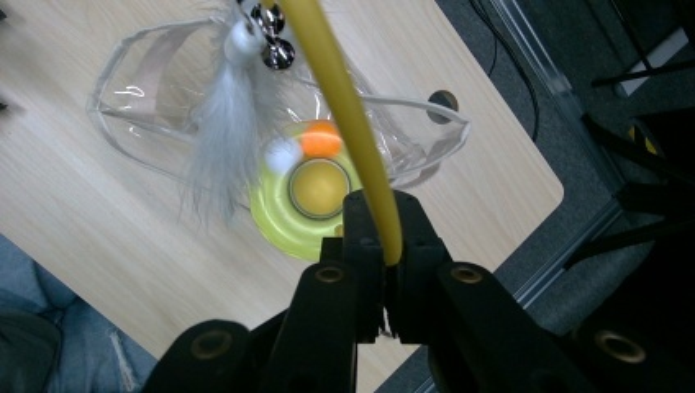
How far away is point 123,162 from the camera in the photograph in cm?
42.8

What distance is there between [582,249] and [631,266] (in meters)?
0.252

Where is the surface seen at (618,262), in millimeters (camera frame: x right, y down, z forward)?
(1037, 255, 1348)

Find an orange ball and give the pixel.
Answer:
(323, 143)

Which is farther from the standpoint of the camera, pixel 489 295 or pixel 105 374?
pixel 105 374

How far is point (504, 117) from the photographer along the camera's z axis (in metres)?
0.533

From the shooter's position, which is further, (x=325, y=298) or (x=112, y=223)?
(x=112, y=223)

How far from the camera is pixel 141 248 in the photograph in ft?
1.451

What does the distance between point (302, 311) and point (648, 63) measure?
5.563ft

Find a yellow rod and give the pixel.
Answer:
(345,99)

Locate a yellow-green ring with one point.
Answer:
(282, 218)

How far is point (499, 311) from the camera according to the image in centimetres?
6.1

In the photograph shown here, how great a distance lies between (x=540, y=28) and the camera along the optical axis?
1224mm

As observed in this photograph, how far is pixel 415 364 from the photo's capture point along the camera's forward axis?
1.273 metres

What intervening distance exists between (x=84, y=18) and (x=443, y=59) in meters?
0.449

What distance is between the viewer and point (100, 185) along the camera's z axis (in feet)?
1.397

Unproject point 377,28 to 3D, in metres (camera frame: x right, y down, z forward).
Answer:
(0.042, -0.226, 0.478)

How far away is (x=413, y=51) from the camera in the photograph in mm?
493

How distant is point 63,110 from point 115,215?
13.3 cm

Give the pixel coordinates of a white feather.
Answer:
(222, 123)
